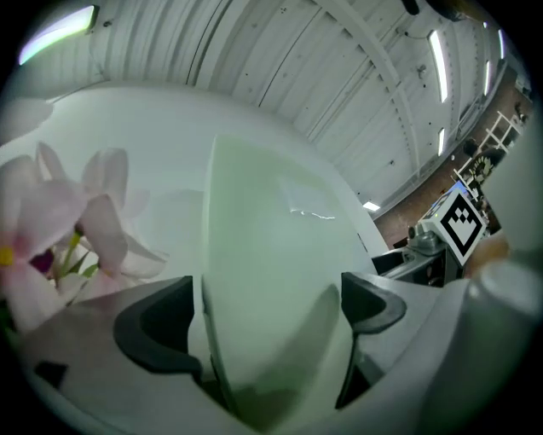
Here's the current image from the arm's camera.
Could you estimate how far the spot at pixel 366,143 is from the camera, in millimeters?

1834

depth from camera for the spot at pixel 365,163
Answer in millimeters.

2261

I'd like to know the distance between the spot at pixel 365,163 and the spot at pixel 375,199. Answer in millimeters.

2289

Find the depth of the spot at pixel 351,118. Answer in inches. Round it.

56

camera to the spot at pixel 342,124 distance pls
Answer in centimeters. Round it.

149

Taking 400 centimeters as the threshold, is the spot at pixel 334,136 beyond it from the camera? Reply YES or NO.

NO.

